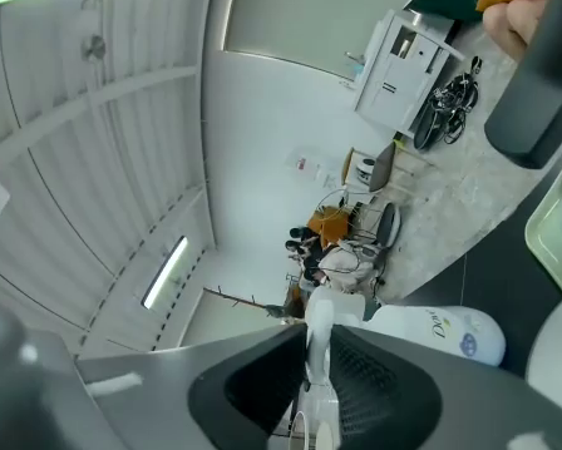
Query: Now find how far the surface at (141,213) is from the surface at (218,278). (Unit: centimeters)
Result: Roughly 249.7 centimeters.
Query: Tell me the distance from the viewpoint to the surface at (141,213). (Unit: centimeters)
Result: Roughly 220.7 centimeters.
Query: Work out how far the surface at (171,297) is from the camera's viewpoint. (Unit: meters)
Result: Roughly 3.468 meters.
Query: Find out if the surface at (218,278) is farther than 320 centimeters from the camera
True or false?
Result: True.
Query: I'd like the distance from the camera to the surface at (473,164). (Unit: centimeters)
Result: Roughly 78.1 centimeters.
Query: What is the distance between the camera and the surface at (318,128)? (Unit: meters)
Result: Roughly 2.244 meters.
